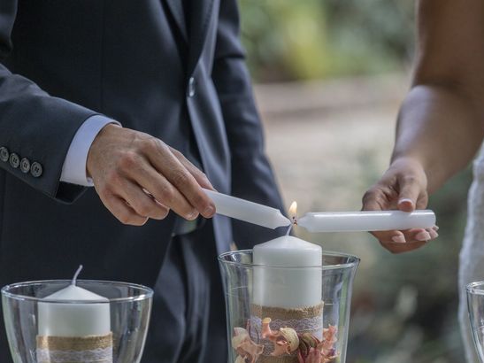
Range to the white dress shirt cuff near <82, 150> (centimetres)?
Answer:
166.8
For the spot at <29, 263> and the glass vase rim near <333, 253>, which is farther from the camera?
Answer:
spot at <29, 263>
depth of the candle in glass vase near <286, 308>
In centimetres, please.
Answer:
158.5
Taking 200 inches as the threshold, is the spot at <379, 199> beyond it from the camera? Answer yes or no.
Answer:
No
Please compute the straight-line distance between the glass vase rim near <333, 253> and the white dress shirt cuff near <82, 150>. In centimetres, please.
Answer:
29.2
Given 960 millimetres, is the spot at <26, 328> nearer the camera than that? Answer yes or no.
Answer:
No
